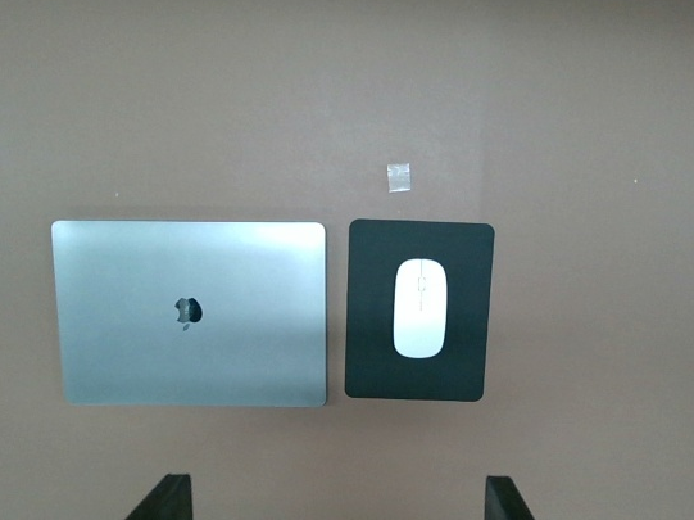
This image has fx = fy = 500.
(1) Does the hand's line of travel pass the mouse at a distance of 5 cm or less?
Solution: No
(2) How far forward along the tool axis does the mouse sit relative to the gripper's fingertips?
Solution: 40.8 cm
